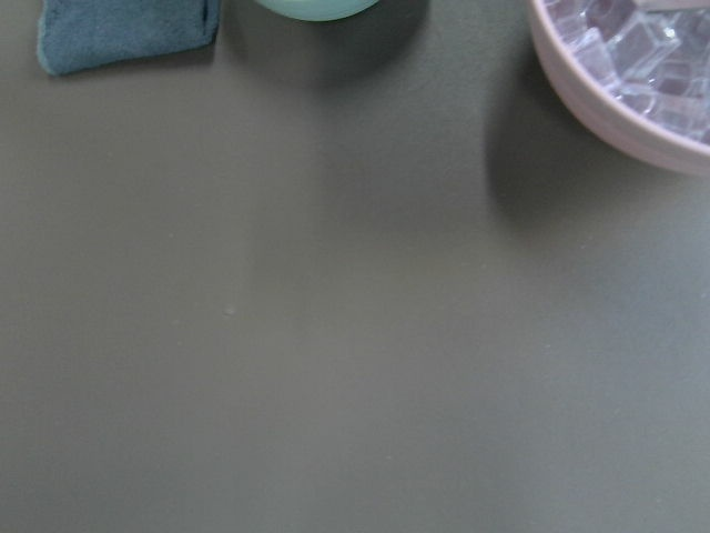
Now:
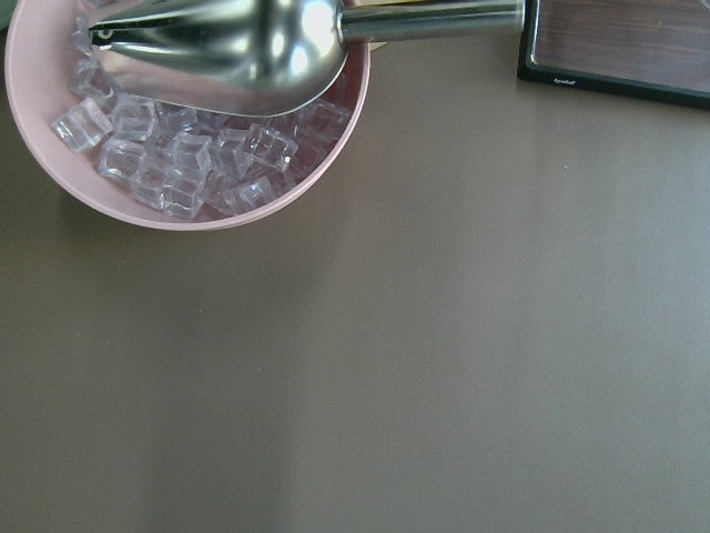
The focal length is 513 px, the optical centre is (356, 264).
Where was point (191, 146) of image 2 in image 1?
out of view
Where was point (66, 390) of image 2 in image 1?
[573, 409]
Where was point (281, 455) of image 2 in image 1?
out of view
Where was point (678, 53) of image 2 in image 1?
out of view
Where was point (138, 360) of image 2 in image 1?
[659, 360]
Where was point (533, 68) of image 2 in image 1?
out of view
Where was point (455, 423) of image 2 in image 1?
out of view
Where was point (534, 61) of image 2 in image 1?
out of view
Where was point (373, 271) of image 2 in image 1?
out of view
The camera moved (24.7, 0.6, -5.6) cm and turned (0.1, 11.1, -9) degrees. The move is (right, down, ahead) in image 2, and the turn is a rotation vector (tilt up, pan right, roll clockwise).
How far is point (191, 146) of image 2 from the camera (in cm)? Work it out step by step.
In image 1: out of view, so can't triangulate
Depth ≈ 31.8 cm
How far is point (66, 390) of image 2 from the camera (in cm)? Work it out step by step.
In image 1: (573, 409)
Lens distortion: small
With the camera's turn undone = (573, 409) rotated by (-0.1, -11.1, 9) degrees = (440, 425)
Parallax in x = 440 - 66 = 374 px
Pixels from centre = 440 - 356 = 84 px
Depth = (focal length × move right - pixels from centre × move ahead) / parallax = (513 × 24.7 - 84 × (-5.6)) / 374 = (12671.1 - (-470.4)) / 374 = 13141.5 / 374 = 35.1 cm
